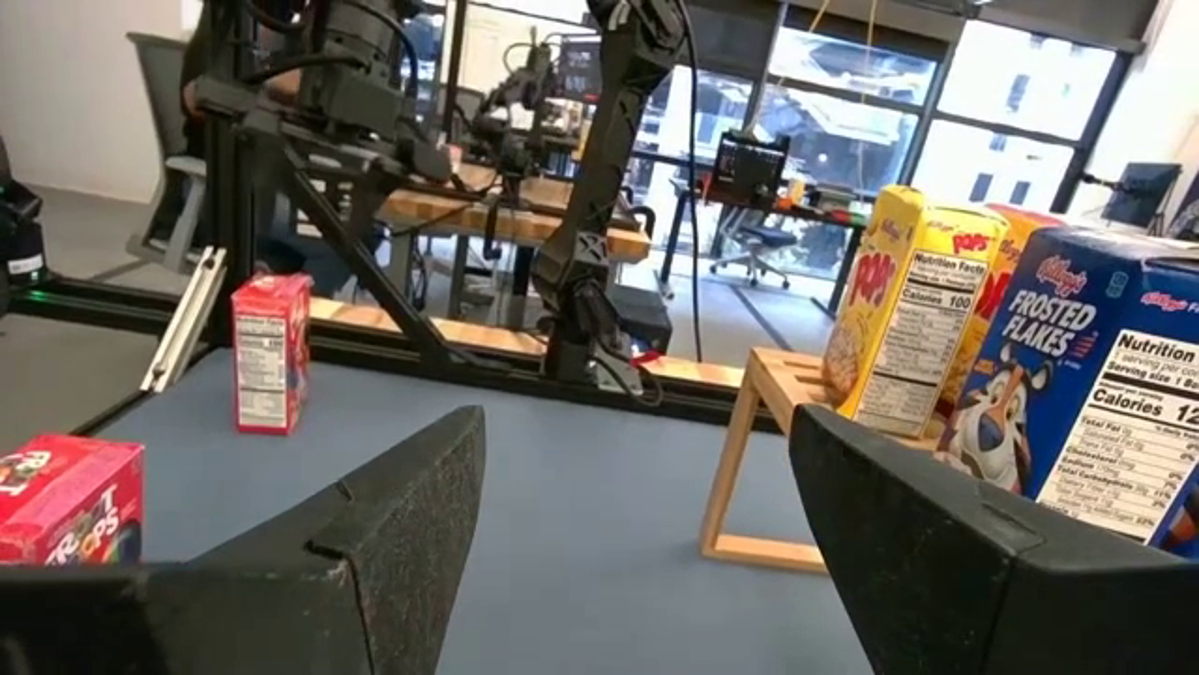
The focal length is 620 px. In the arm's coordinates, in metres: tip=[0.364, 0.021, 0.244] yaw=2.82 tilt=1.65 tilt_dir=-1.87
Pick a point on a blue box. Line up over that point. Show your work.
Blue box: pixel (1072, 430)
Going straight down, the gripper lands: below the image
Gap right in the image ≈ 0.145 m
Gap up in the image ≈ 0.078 m
Image right, in the arm's axes = (cos(yaw), sin(yaw)) = (cos(2.82), sin(2.82)) = (-0.949, 0.316)
Image up, in the arm's axes = (-sin(yaw), cos(yaw)) = (-0.316, -0.949)
Move = gap right × image right + gap up × image up = 0.145 × (-0.949, 0.316) + 0.078 × (-0.316, -0.949) = (-0.162, -0.028) m
Target = tip + move = (0.364, 0.021) + (-0.162, -0.028) = (0.202, -0.007) m
Distance to move = √((-0.162)² + (-0.028)²) = 0.164 m
Lined up before moving (within 0.02 m)? 0.164 ≥ 0.02, so no
